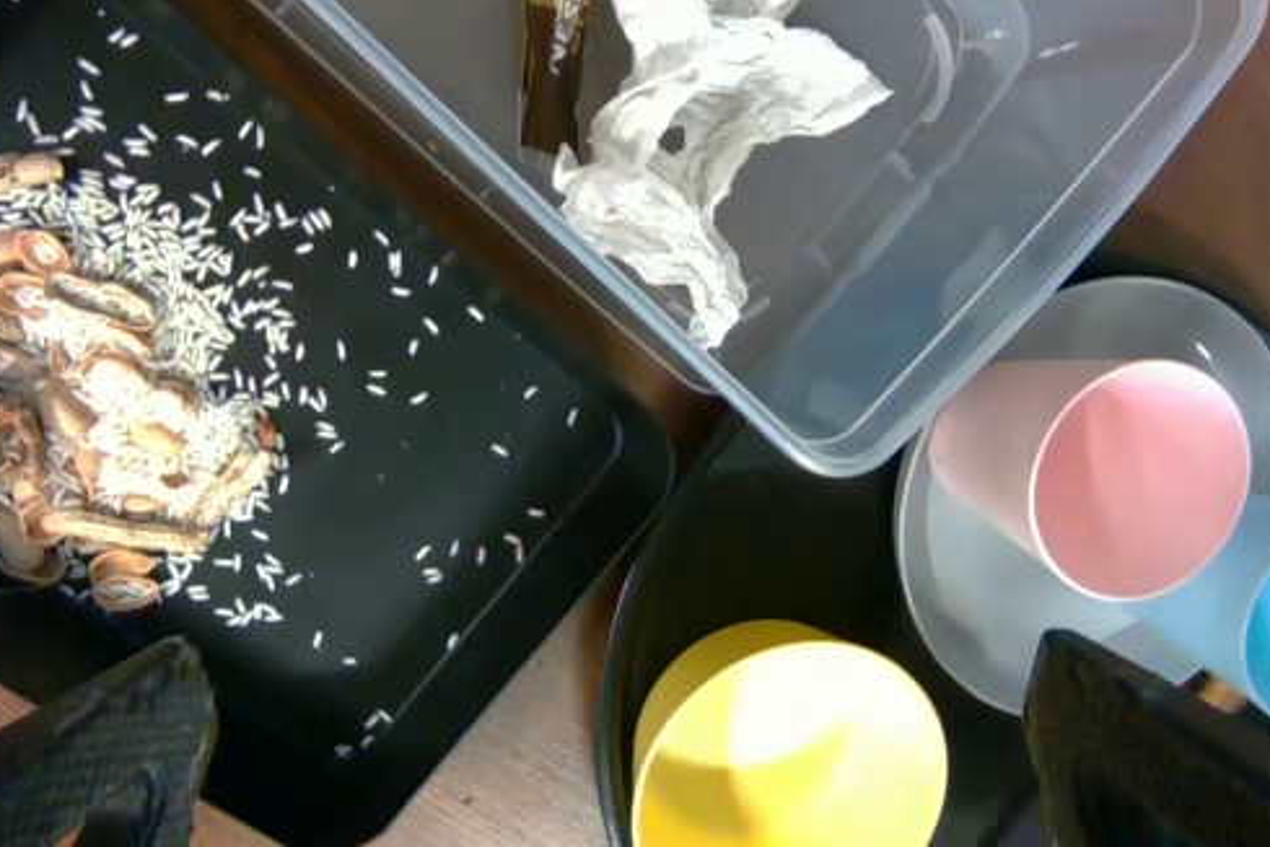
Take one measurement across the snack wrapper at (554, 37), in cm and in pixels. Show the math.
Actual span ≈ 2.1 cm
Edges: (517, 37), (584, 37)
Span in pixels = 584 - 517 = 67 px
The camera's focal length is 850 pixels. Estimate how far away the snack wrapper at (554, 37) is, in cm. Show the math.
Distance = focal length * actual span / span in pixels = 850 * 2.1 / 67 = 26.6 cm
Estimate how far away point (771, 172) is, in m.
0.31
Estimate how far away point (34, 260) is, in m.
0.26
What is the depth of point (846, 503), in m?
0.34
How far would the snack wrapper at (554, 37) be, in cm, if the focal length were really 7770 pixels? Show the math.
Distance = focal length * actual span / span in pixels = 7770 * 2.1 / 67 = 243.5 cm
